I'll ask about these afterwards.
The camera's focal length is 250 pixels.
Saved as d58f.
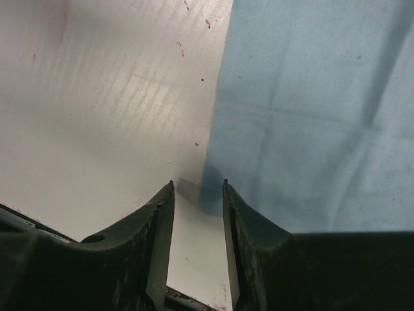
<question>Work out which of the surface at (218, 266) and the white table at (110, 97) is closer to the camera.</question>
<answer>The white table at (110, 97)</answer>
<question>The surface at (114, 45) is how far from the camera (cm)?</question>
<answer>13.1 centimeters</answer>
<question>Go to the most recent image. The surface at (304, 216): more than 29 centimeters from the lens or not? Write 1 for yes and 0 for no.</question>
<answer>0</answer>
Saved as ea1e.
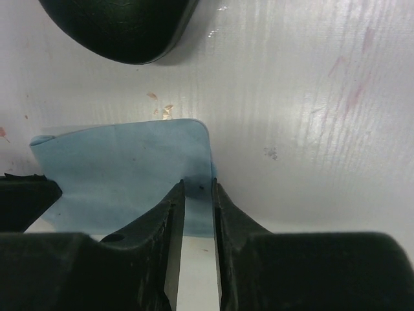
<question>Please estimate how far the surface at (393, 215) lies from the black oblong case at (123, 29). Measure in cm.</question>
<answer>16.2 centimeters</answer>
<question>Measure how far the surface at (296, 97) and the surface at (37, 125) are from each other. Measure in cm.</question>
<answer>15.1 centimeters</answer>
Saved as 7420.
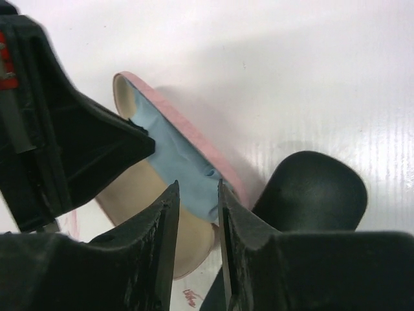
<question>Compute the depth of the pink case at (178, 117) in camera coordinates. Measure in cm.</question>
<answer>18.7 centimeters</answer>
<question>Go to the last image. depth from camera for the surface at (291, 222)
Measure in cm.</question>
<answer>15.7 centimeters</answer>
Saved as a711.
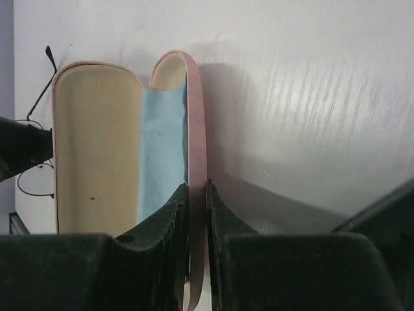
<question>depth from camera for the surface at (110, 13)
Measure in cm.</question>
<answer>24.7 centimeters</answer>
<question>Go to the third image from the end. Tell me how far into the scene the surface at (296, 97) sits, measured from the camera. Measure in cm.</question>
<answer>12.3 centimeters</answer>
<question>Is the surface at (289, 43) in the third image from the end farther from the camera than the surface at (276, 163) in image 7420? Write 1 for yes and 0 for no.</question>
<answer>0</answer>
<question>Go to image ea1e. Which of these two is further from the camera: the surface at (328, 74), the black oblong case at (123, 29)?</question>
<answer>The surface at (328, 74)</answer>
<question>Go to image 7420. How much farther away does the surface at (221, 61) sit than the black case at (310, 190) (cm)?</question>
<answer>6.8 centimeters</answer>
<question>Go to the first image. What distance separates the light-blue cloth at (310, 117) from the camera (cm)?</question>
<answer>13.6 centimeters</answer>
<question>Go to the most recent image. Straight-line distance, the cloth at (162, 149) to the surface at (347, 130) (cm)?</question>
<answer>10.5 centimeters</answer>
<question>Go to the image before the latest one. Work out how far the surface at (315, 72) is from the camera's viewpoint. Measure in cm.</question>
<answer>19.5 centimeters</answer>
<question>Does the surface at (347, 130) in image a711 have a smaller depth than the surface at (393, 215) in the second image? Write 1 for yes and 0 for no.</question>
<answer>1</answer>
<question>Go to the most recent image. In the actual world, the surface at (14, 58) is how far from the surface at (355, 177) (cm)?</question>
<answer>62.2 centimeters</answer>
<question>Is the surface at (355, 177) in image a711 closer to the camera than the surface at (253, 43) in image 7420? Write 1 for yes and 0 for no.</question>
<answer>1</answer>
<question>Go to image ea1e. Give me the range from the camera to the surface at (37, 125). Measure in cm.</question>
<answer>15.4 centimeters</answer>
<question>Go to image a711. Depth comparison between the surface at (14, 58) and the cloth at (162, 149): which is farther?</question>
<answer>The surface at (14, 58)</answer>
